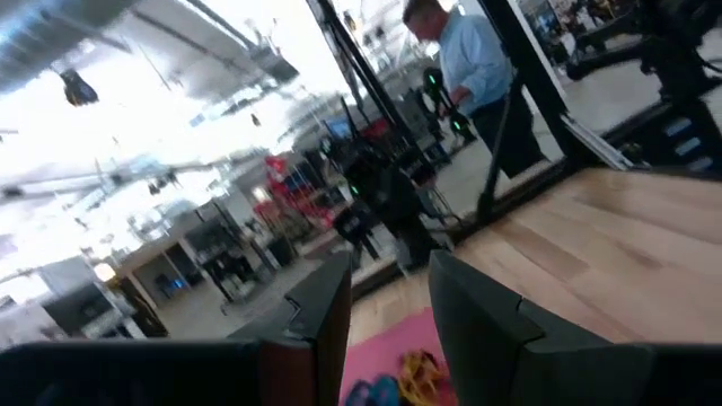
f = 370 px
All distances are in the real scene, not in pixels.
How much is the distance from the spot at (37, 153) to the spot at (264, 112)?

252 cm.

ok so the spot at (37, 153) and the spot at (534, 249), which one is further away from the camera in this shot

The spot at (37, 153).

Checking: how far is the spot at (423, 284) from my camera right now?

68 cm.

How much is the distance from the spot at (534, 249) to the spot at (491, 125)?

155 cm.

